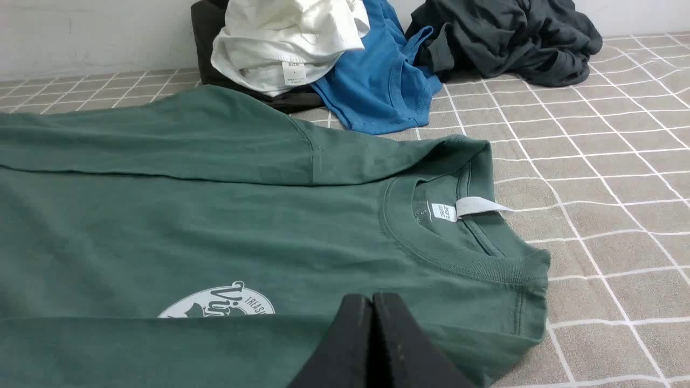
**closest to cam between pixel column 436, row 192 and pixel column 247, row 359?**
pixel column 247, row 359

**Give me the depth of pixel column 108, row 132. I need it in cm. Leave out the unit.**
52.3

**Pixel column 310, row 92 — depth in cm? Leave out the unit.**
59.3

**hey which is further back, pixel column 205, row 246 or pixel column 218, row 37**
pixel column 218, row 37

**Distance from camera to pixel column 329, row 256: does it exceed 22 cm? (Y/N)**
Y.

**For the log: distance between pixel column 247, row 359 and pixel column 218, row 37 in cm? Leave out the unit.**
43.5

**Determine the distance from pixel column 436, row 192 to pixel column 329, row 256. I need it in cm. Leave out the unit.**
11.8

